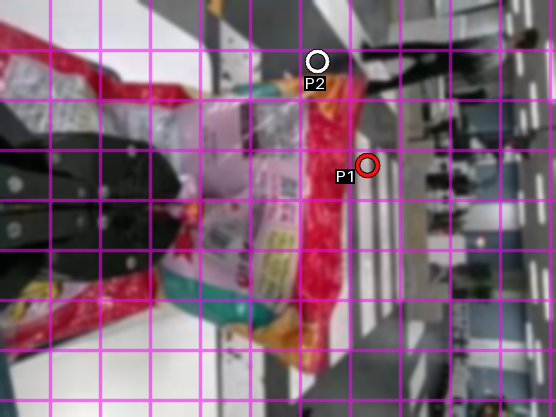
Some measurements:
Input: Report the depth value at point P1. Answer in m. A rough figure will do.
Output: I'd say 4.5m.
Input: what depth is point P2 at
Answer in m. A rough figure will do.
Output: I'd estimate 3.2m.
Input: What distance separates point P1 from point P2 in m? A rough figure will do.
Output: About 1.6m.
